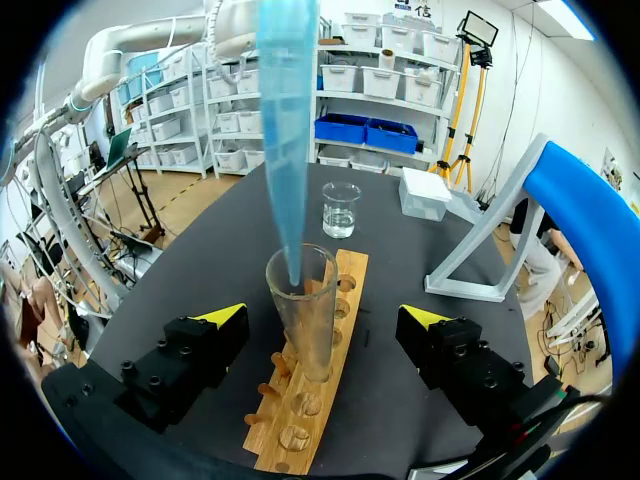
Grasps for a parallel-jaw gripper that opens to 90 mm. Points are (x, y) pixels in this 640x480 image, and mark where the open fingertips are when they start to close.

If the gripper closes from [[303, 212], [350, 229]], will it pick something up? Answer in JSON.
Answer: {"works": false, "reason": "slips"}

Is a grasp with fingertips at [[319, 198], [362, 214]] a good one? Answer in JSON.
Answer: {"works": true}

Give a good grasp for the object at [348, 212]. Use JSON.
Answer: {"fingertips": [[316, 203], [364, 208]]}

